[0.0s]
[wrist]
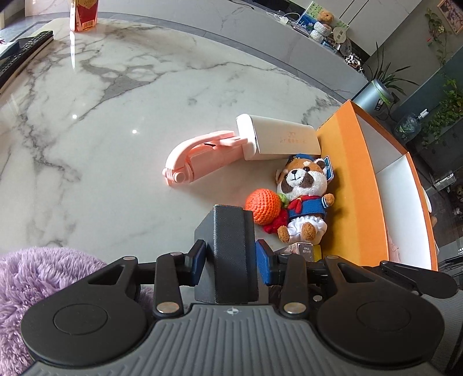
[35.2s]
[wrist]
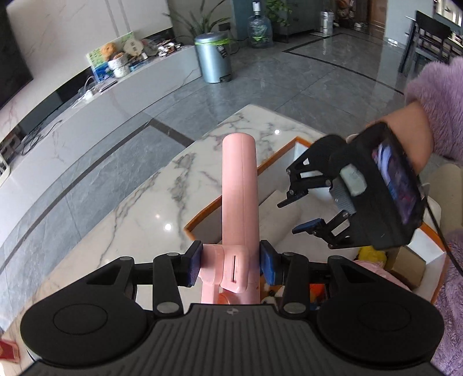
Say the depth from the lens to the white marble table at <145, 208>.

0.390 m

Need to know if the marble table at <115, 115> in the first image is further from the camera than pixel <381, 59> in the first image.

No

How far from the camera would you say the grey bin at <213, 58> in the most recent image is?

1.373 m

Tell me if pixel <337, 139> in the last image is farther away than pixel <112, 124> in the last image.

No

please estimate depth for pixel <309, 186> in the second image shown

0.174 m

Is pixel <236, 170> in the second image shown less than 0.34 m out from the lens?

Yes

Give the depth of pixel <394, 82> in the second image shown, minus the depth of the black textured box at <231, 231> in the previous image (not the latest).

1.310 m

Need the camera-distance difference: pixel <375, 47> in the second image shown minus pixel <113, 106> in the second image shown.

0.883 m

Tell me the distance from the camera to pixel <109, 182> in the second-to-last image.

0.215 m

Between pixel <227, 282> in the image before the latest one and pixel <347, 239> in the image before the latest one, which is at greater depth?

Pixel <347, 239> in the image before the latest one

